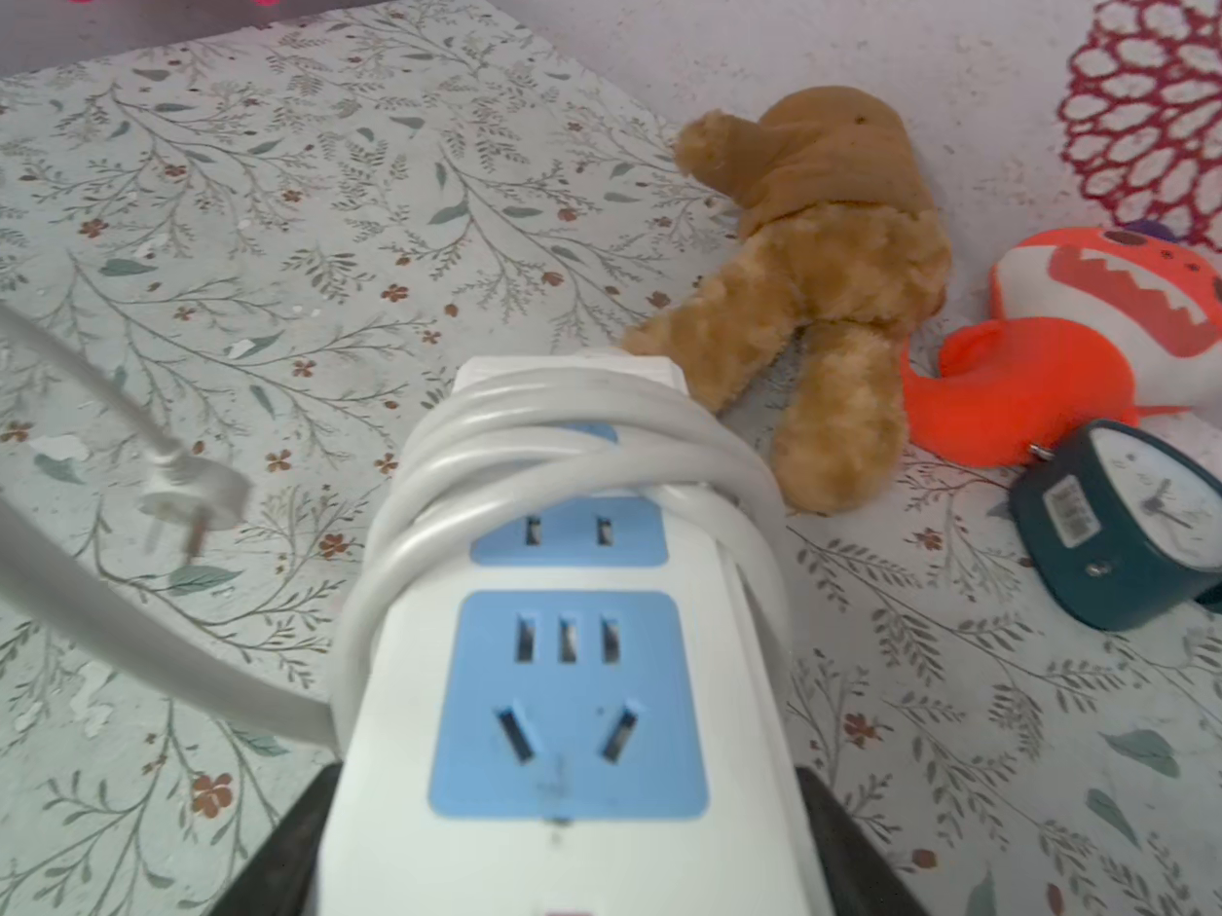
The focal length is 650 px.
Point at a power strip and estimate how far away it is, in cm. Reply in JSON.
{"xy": [572, 871], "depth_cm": 6.9}
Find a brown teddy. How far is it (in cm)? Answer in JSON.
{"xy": [838, 267], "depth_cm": 34.8}
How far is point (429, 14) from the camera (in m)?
0.70
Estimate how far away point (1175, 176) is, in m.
0.39
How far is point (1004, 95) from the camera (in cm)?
43.8
